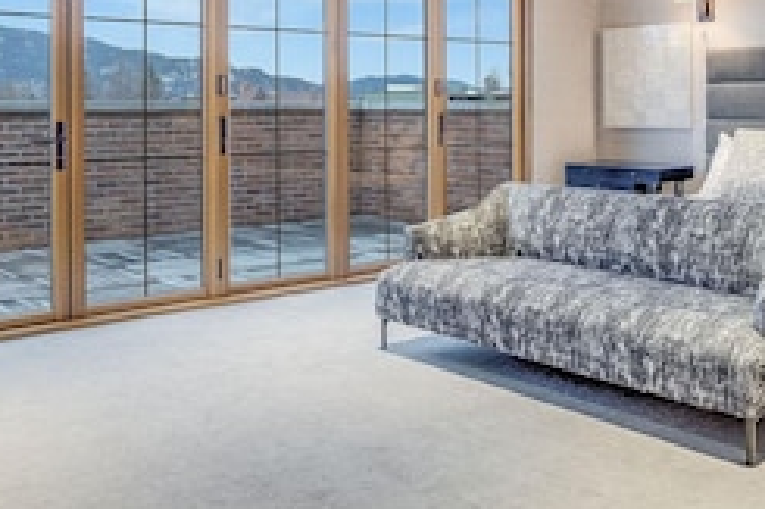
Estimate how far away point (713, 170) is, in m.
5.840
